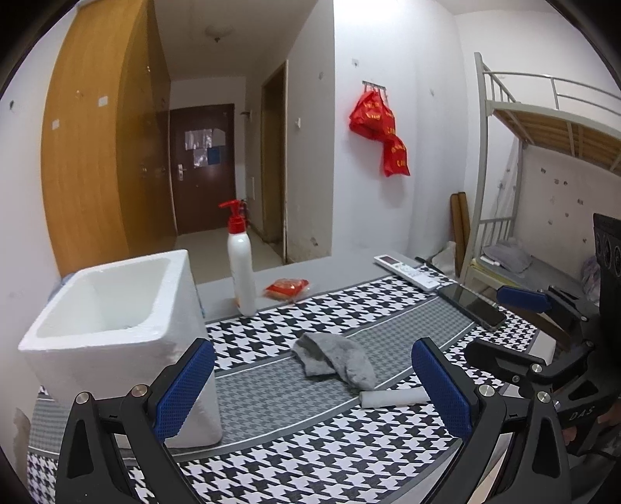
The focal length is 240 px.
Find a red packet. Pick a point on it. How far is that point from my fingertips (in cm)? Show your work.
Where the fingertips would meet: at (311, 331), depth ~ 13.1 cm
Red packet: at (287, 289), depth ~ 45.8 cm
Ahead = object depth - fingertip depth = 45.8 - 13.1 = 32.7 cm
Right of the fingertips ~ -4.7 cm
Down from the fingertips ~ 0.3 cm
Straight-line distance = sqrt(ahead**2 + right**2 + down**2) = sqrt(32.7**2 + (-4.7)**2 + 0.3**2) = 33.0 cm
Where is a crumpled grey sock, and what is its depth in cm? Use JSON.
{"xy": [336, 361], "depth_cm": 29.1}
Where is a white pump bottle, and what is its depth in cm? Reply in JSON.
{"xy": [241, 263], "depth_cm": 36.8}
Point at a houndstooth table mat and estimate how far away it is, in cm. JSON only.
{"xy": [295, 458], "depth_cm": 18.7}
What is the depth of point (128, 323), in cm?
25.3
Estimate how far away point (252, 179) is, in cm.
310.5
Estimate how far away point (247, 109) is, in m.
2.898
